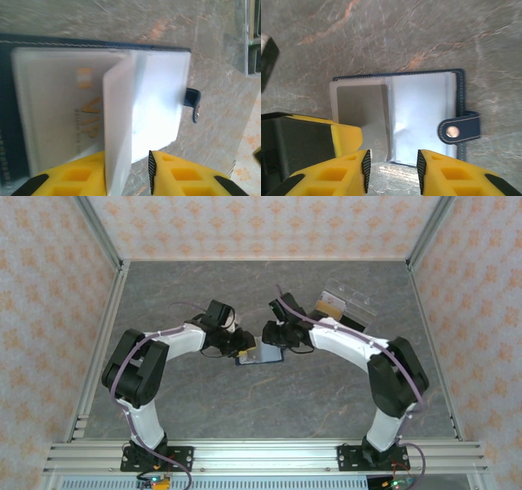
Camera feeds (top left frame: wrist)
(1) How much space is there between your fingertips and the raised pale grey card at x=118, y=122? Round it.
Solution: 2 cm
